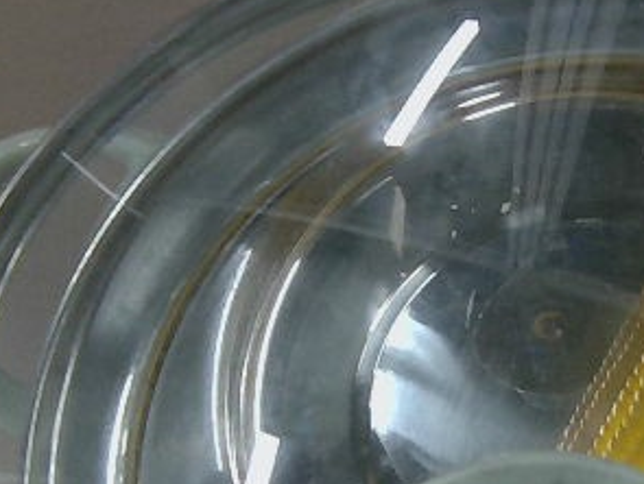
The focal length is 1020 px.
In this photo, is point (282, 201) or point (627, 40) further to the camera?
point (282, 201)

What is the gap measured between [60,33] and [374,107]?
171 millimetres

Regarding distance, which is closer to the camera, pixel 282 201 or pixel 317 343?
pixel 282 201

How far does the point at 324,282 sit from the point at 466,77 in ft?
0.21

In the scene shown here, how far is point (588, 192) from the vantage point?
9.34 inches

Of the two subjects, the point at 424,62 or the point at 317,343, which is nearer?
the point at 424,62

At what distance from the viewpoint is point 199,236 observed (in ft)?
0.69

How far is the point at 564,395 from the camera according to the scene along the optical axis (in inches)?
9.93

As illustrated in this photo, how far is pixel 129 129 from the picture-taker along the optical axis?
19.8cm

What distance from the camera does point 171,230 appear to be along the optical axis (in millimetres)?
208

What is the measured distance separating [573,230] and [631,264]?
17mm

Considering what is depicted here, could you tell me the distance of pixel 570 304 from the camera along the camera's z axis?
0.25 metres

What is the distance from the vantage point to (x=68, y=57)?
1.135 feet

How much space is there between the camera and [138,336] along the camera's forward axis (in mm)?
214

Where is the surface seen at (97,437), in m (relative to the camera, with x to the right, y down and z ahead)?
(-0.046, 0.041, 0.216)

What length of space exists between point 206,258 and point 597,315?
0.316 ft

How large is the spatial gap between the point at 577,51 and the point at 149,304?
99 mm

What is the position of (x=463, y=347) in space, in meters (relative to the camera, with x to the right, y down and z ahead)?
(0.036, 0.027, 0.259)

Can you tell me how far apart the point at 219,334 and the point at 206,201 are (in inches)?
1.40

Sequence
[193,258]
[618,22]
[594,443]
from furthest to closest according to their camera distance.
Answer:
[594,443]
[193,258]
[618,22]

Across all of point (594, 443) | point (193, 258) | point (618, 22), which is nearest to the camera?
point (618, 22)

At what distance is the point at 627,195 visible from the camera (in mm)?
234

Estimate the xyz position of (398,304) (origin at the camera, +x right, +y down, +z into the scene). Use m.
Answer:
(0.019, 0.016, 0.255)
